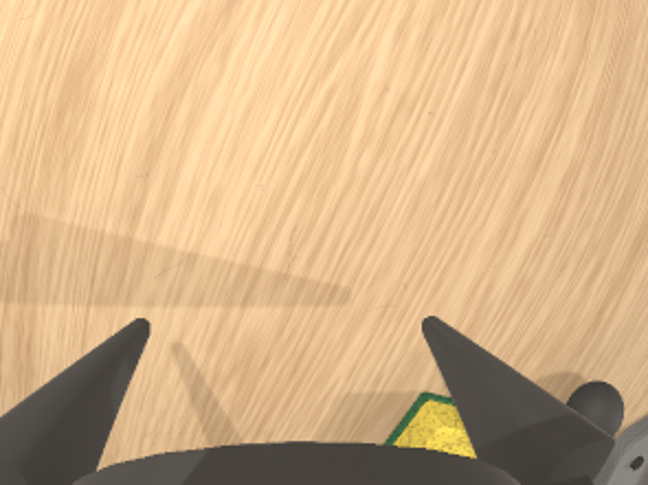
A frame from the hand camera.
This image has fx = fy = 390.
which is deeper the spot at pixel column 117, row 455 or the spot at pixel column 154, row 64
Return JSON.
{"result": "spot at pixel column 117, row 455"}
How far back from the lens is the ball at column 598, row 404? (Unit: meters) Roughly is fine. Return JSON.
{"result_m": 0.17}
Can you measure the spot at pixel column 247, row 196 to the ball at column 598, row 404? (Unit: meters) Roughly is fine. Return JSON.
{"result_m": 0.21}
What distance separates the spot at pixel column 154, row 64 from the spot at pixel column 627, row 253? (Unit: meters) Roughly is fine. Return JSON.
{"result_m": 0.24}
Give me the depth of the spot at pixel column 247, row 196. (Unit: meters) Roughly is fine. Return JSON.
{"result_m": 0.14}
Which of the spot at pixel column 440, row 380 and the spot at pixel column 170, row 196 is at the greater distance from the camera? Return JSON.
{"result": "spot at pixel column 440, row 380"}
